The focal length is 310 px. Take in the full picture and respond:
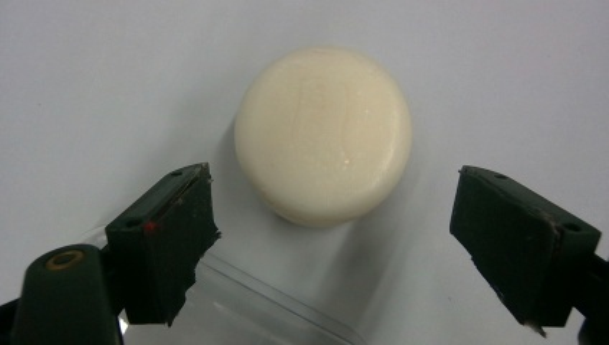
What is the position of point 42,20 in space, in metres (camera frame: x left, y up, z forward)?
(0.143, 0.083, 0.169)

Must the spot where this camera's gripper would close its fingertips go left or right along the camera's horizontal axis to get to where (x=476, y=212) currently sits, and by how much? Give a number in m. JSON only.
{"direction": "right", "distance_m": 0.037}

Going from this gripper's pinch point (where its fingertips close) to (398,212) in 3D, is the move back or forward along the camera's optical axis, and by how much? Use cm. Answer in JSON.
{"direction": "forward", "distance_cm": 2.8}

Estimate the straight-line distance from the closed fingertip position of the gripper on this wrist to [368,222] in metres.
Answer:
0.037

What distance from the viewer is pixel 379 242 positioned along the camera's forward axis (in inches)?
5.43

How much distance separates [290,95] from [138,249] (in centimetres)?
7.2

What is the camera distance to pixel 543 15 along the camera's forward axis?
158mm

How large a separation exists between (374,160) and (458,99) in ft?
0.240

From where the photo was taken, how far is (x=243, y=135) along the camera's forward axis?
113 mm

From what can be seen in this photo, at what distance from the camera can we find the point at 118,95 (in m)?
0.158

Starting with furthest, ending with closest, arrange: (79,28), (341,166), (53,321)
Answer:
(79,28) → (341,166) → (53,321)

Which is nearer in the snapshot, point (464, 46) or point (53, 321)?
point (53, 321)

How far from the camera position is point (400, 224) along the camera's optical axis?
13.9 cm

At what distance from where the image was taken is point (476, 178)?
8.5cm

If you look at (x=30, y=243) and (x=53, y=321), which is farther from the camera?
(x=30, y=243)

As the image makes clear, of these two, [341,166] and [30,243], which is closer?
[341,166]

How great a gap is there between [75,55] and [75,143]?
49mm

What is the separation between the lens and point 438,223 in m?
0.139

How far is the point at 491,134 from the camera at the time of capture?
146mm

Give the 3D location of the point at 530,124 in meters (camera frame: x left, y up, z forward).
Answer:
(-0.108, 0.023, 0.146)

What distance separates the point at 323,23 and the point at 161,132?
0.328 feet

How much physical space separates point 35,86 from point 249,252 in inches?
5.62

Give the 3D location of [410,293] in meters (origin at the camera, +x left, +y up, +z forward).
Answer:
(-0.046, -0.053, 0.133)

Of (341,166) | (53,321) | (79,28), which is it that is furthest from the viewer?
(79,28)

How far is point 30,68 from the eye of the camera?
16.3 cm

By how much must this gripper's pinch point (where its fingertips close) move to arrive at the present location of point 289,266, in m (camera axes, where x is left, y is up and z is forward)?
(0.017, -0.035, 0.025)

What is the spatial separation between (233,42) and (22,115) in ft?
0.375
